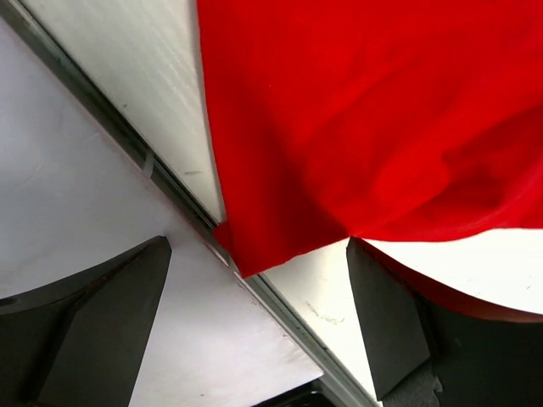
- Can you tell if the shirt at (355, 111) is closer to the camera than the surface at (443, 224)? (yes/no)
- yes
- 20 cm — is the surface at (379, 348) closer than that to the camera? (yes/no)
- yes
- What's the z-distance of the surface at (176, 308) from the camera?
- 17.3 cm or so.
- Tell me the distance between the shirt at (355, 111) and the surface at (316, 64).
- Best guess: 2.5 cm.
